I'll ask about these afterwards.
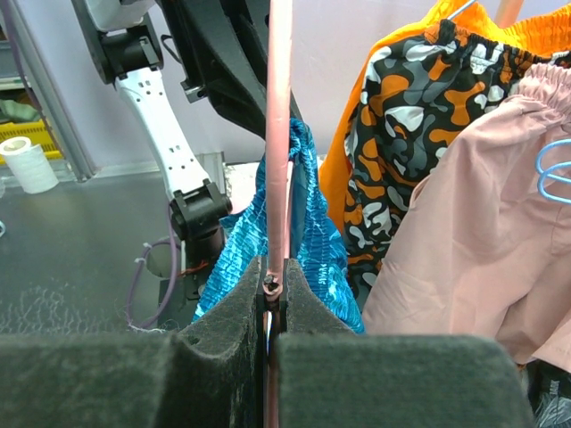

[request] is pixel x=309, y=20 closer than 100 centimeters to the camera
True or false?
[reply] true
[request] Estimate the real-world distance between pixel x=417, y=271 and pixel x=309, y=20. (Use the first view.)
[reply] roughly 55.7 centimeters
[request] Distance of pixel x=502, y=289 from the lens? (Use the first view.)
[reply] roughly 48.8 centimeters
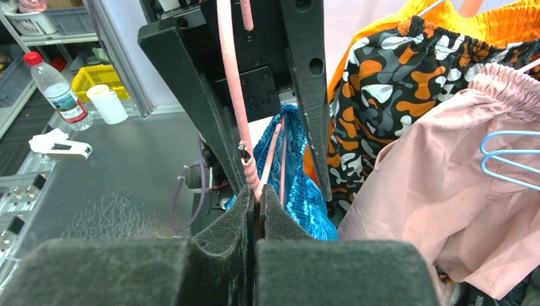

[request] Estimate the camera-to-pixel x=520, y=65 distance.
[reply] roughly 35.9 centimeters
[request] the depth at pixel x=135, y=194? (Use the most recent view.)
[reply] roughly 65.5 centimeters
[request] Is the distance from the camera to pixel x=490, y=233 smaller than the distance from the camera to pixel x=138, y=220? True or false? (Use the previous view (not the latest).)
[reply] true
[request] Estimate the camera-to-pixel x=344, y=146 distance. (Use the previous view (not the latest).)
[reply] roughly 48.0 centimeters
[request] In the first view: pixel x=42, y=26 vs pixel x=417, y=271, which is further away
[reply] pixel x=42, y=26
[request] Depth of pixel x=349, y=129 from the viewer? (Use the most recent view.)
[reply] roughly 43.0 centimeters
